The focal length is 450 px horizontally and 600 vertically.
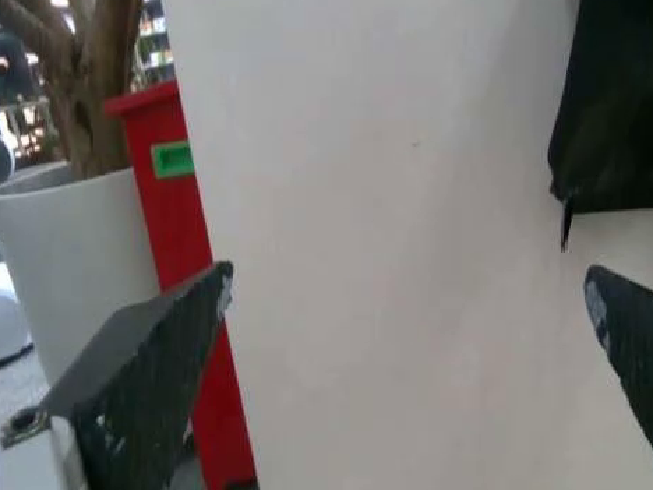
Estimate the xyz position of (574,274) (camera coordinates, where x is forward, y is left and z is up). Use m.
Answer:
(0.535, -0.308, -0.027)

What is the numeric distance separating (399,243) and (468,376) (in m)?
0.167

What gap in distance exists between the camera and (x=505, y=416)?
594 mm

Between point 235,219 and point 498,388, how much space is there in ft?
1.272

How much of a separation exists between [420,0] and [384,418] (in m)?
0.404

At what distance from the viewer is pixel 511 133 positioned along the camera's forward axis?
0.514m

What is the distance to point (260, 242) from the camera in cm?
60.2

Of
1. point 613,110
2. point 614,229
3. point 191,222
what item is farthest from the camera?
point 191,222

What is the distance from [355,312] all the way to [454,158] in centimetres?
19.5

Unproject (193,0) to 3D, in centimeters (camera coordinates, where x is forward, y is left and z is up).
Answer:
(54.9, 15.1, 21.0)

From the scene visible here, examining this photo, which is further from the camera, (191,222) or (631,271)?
(191,222)

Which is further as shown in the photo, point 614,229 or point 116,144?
point 116,144

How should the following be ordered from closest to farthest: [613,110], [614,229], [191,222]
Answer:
[613,110]
[614,229]
[191,222]

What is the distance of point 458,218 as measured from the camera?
547 millimetres

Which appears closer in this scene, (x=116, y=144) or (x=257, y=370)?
(x=257, y=370)

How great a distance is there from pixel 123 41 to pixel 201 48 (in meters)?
0.465

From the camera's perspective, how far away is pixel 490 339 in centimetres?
57.3

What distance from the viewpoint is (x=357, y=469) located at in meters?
0.652

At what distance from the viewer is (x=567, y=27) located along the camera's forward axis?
48.0 centimetres

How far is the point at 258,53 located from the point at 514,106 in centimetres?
29.9

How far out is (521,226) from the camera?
1.757 ft

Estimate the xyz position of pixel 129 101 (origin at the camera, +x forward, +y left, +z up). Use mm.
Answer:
(732, 298, 163)

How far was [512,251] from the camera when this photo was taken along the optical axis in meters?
0.543
